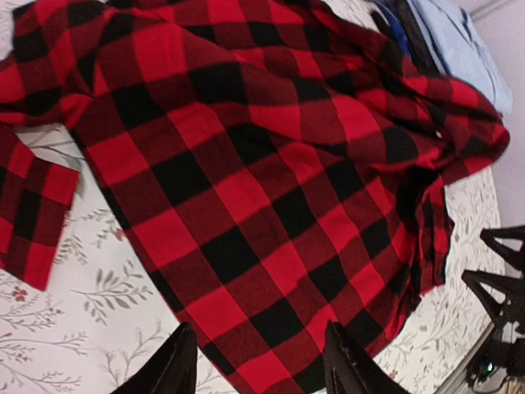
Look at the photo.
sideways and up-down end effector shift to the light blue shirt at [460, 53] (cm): 30 right, 14 up
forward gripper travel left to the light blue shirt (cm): 31
